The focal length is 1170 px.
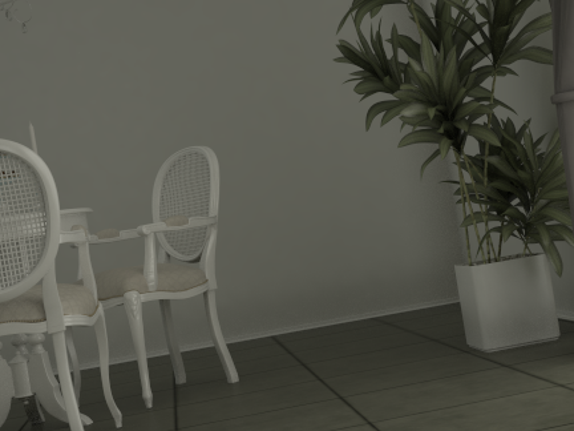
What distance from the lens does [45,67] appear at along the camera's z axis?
23.1 feet

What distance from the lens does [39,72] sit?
23.1ft

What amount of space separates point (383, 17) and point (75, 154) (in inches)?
80.4

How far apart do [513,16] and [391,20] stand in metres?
2.83

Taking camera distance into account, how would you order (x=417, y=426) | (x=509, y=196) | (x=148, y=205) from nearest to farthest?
(x=417, y=426) < (x=509, y=196) < (x=148, y=205)

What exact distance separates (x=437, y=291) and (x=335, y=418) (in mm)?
3566

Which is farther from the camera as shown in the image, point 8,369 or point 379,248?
point 379,248

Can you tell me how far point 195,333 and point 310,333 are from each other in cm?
72

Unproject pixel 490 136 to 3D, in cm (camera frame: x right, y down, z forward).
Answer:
(80, -31, 453)

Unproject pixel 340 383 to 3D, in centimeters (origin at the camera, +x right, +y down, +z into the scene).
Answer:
(21, 65, 453)

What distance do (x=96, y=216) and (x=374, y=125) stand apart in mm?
1756

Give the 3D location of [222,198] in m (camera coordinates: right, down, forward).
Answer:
(-0.38, -0.10, 7.13)

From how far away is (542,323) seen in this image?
15.4ft

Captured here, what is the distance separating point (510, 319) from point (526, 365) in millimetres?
536

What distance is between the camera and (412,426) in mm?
3393

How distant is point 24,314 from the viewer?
3.90 metres

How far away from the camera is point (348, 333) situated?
6.46 m

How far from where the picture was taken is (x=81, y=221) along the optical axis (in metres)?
4.66

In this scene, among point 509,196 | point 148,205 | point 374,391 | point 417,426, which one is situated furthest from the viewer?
point 148,205

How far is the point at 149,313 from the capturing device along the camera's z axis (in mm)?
7067

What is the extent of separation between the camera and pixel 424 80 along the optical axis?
15.1 ft

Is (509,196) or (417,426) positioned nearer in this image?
(417,426)
